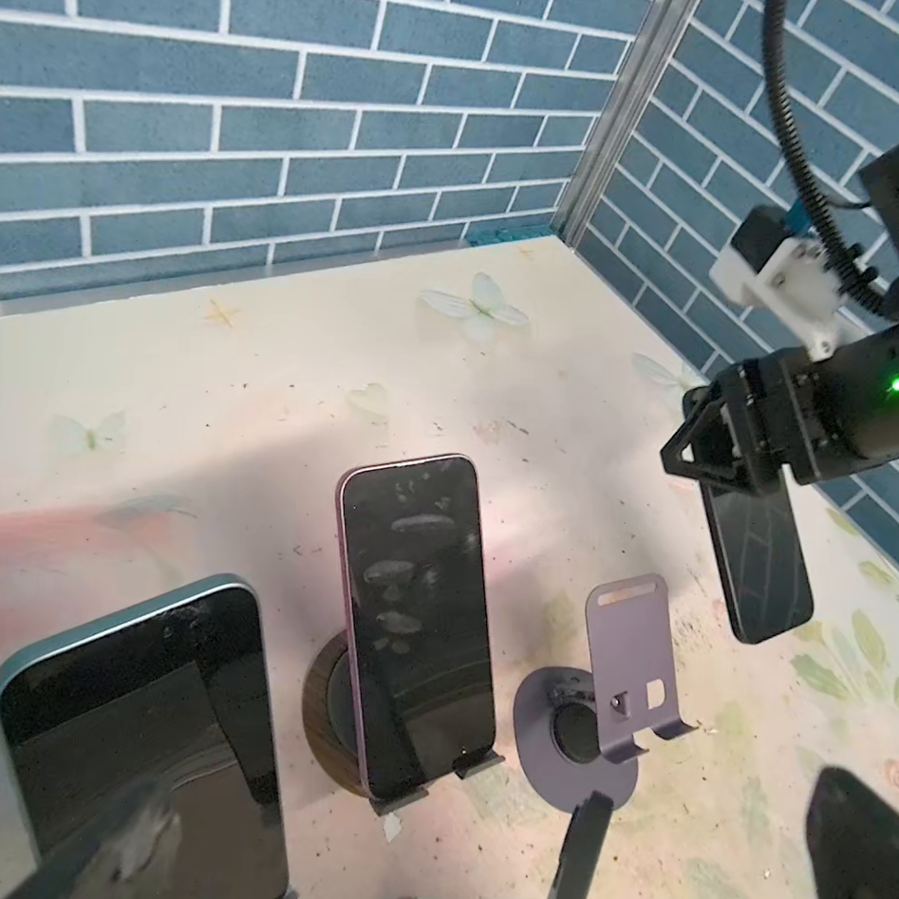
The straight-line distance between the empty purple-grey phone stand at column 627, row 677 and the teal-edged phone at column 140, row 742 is 0.24 m.
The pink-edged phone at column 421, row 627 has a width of 0.07 m.
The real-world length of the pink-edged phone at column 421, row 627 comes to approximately 0.15 m.
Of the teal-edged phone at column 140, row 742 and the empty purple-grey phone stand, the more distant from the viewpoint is the empty purple-grey phone stand.
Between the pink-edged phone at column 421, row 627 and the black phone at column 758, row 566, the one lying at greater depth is the black phone.
